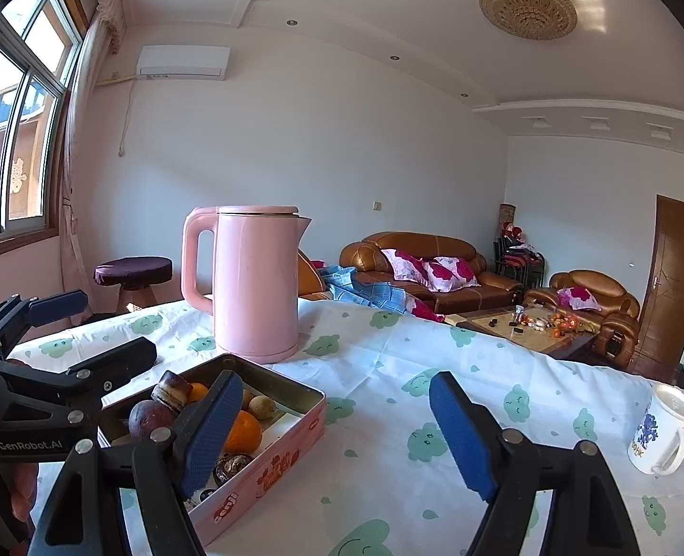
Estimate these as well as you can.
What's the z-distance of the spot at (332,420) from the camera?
0.299 m

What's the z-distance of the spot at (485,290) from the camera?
2.899 m

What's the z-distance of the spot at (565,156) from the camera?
3.103 m

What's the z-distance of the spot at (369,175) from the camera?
2.913 m

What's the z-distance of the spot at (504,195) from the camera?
4.142 m

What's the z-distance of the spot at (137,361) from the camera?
0.116 m

